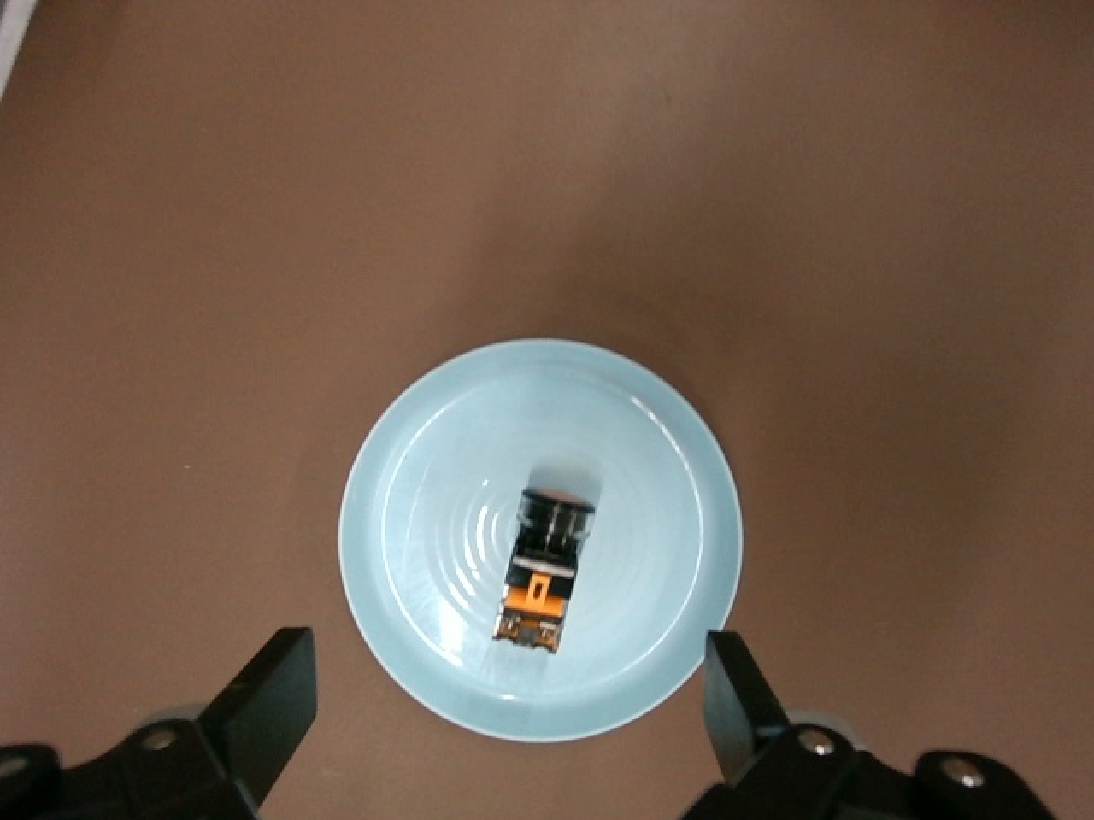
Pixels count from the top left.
Check whether the width of the blue plate near [510, 417] is under 10 inches. Yep
How far is the blue plate near [510, 417] from where the picture was taken? Tell me briefly. 12.5 inches.
